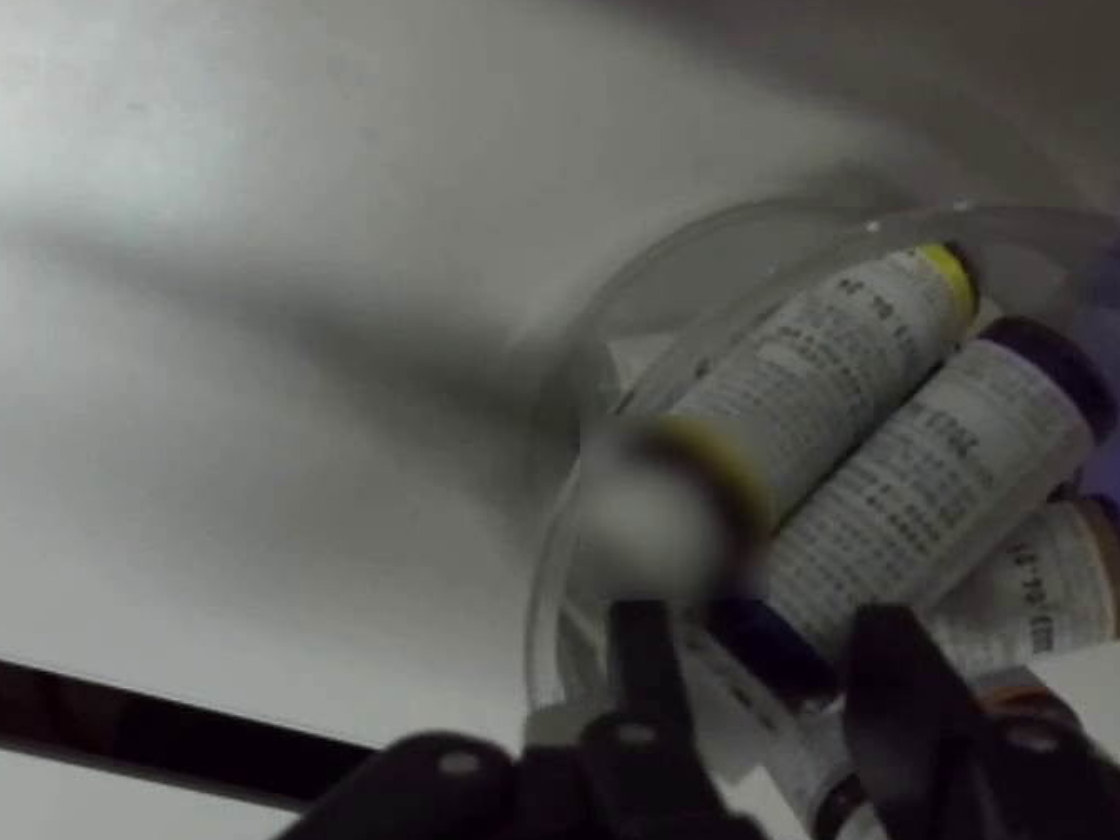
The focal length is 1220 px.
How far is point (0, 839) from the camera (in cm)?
24.8
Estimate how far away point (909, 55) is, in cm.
21.4
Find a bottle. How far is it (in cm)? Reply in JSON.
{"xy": [720, 462], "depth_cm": 17.2}
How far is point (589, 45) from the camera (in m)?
0.204
